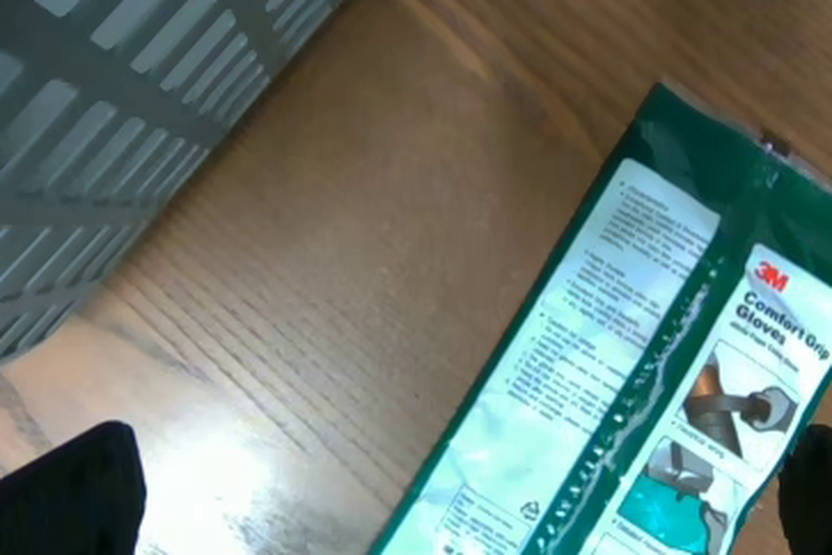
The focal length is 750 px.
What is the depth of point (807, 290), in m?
0.34
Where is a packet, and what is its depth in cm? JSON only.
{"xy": [713, 278], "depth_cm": 33.1}
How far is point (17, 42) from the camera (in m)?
0.12
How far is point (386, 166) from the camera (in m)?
0.34
